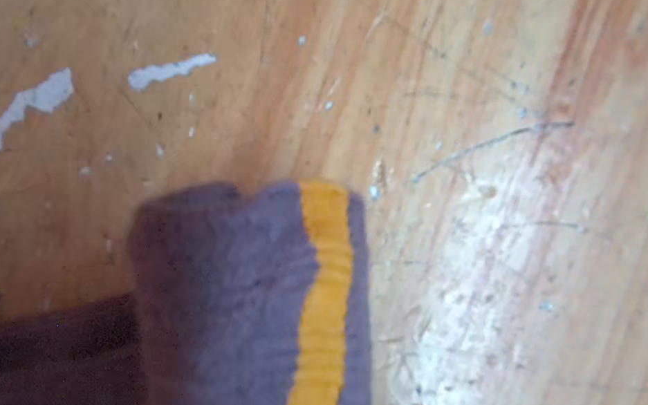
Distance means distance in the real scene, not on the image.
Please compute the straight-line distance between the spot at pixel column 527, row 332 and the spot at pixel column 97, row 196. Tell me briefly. They're about 98 mm apart.
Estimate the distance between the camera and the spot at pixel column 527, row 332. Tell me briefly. About 103 mm.
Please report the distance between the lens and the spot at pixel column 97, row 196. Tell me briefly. Somewhere near 98 mm.
